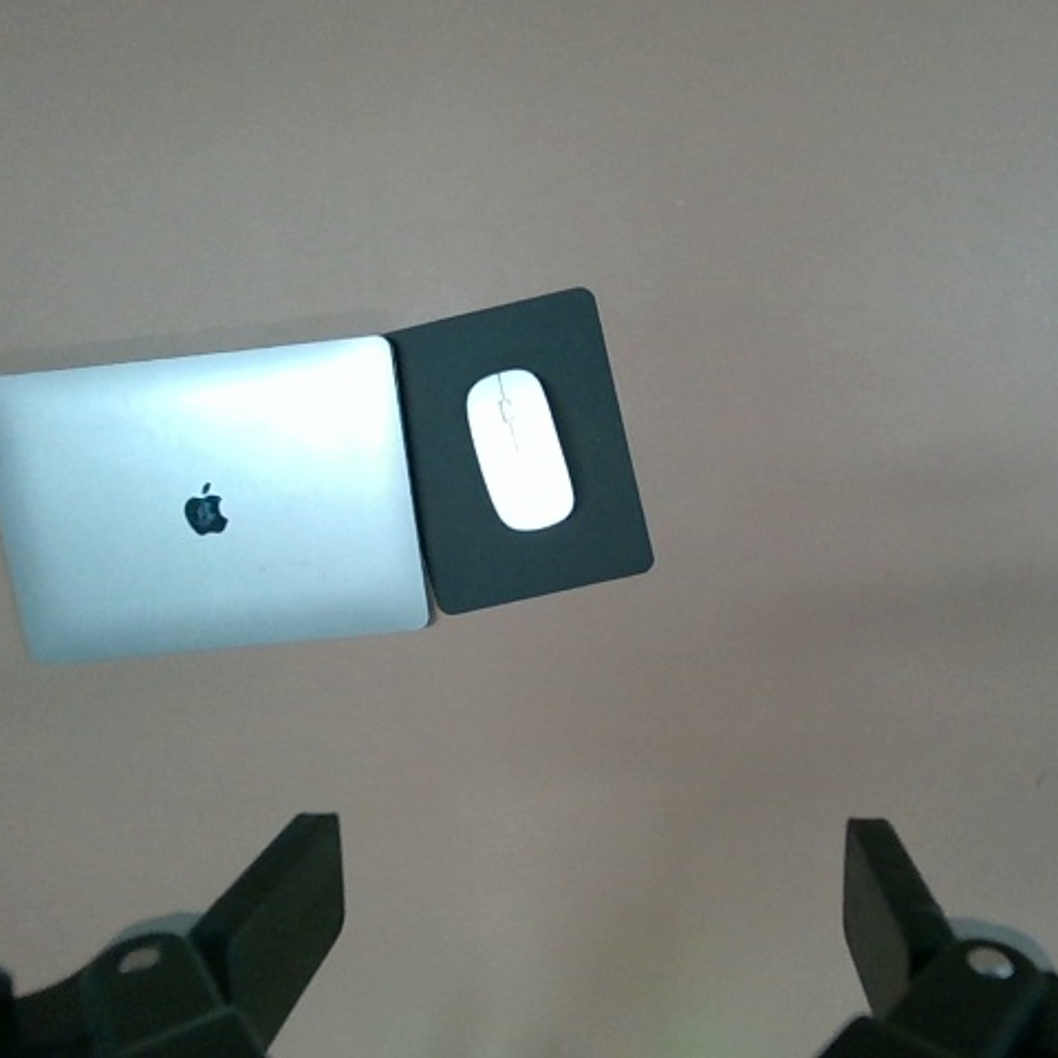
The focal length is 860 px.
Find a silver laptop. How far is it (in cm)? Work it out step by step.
Pixel: (210, 501)
Endpoints: (1, 525), (408, 481)
Span in pixels = sqrt((408 - 1)**2 + (525 - 481)**2) = 409 px
True span ~ 30.0 cm
Depth = focal length * true span / span in pixels = 860 * 30.0 / 409 = 63.1 cm
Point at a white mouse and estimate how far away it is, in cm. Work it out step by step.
Pixel: (510, 413)
Endpoints: (496, 373), (541, 528)
Span in pixels = sqrt((541 - 496)**2 + (528 - 373)**2) = 161 px
True span ~ 11.2 cm
Depth = focal length * true span / span in pixels = 860 * 11.2 / 161 = 59.8 cm
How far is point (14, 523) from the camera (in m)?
0.613
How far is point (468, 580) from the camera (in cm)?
62.9
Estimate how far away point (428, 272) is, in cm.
59.6
